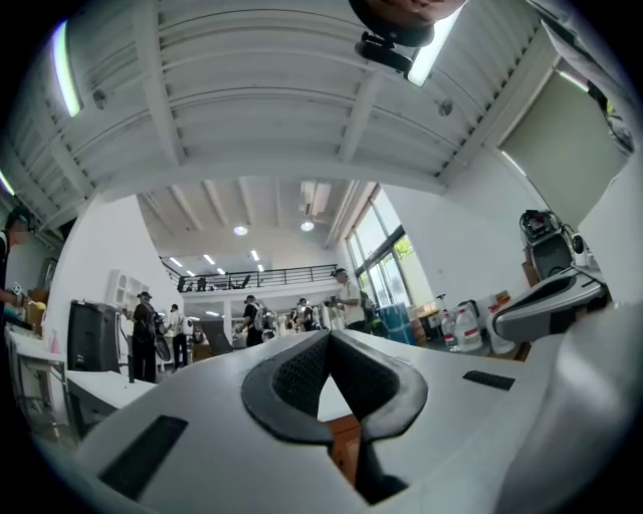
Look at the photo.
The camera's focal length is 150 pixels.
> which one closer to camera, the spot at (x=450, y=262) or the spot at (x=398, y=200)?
the spot at (x=450, y=262)
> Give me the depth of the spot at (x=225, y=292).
around 5.21 m
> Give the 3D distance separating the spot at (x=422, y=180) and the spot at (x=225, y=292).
around 6.75 m
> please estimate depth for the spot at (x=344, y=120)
around 1.25 m
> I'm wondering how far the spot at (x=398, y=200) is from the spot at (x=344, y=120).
around 2.56 m
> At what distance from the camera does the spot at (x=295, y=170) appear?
around 1.46 m
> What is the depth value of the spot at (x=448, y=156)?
around 1.71 m
